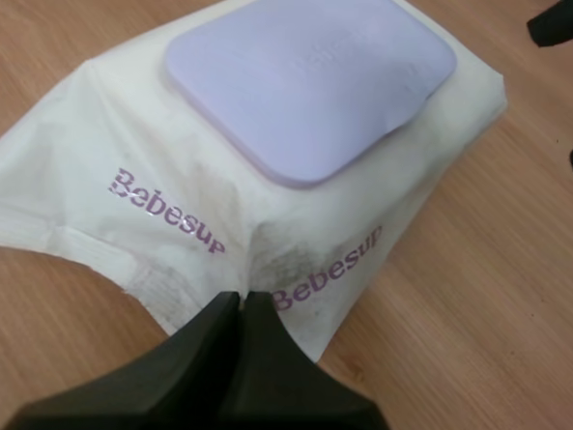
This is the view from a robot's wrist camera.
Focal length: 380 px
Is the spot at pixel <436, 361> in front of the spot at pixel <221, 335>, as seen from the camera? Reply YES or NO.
NO
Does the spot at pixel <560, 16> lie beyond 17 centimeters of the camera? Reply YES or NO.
NO
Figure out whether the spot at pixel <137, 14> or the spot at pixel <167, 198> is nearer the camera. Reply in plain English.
The spot at pixel <167, 198> is closer to the camera.
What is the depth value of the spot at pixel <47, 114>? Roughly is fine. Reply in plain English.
Approximately 12 centimeters.
